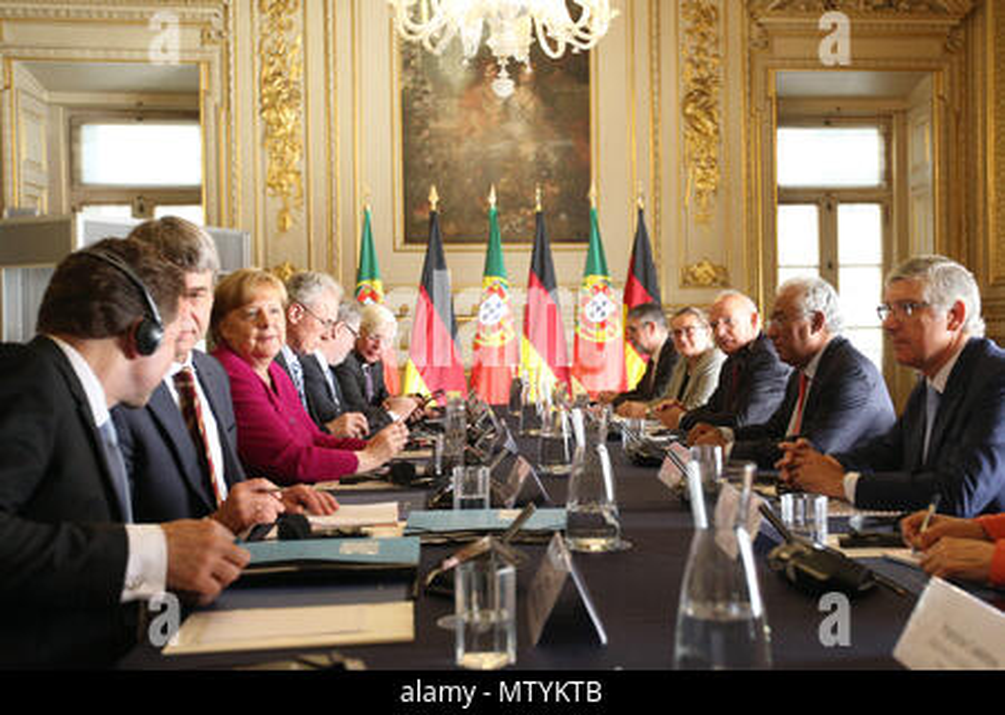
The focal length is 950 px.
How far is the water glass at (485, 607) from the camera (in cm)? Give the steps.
Opposite edges: (485, 557), (484, 670)
True size ≈ 14.3 cm
Size in pixels = √((485 - 484)² + (670 - 557)²) = 113 px
Depth = focal length · true size / size in pixels = 950 · 14.3 / 113 = 120.2 cm
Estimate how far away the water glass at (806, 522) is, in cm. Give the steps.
Opposite edges: (817, 494), (817, 544)
True size ≈ 9.5 cm
Size in pixels = 544 - 494 = 50 px
Depth = focal length · true size / size in pixels = 950 · 9.5 / 50 = 180.5 cm
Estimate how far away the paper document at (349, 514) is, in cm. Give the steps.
Opposite edges: (308, 519), (400, 513)
True size ≈ 21.8 cm
Size in pixels = √((400 - 308)² + (519 - 513)²) = 92 px
Depth = focal length · true size / size in pixels = 950 · 21.8 / 92 = 225.1 cm
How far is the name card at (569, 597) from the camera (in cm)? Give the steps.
Opposite edges: (554, 534), (604, 646)
True size ≈ 16.7 cm
Size in pixels = √((604 - 554)² + (646 - 534)²) = 123 px
Depth = focal length · true size / size in pixels = 950 · 16.7 / 123 = 129.0 cm
